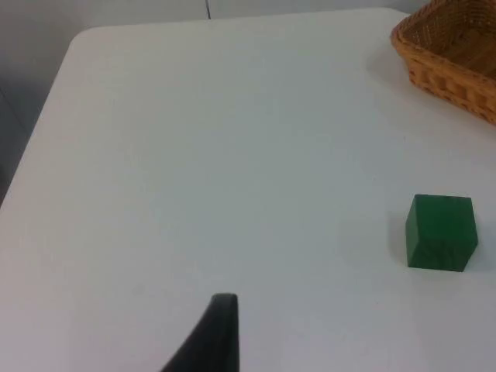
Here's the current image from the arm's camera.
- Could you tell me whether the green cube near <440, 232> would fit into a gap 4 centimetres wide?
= No.
